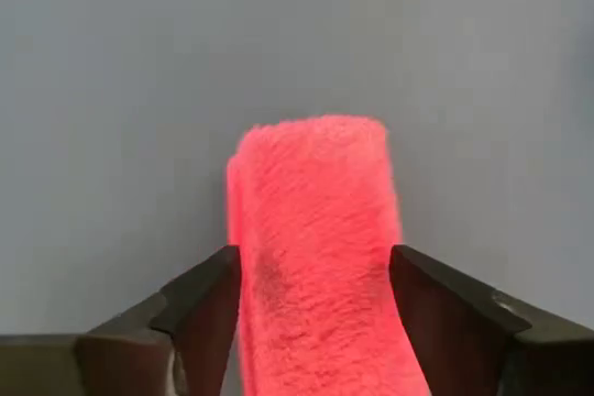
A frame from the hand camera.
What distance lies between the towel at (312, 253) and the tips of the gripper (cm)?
0.7 cm.
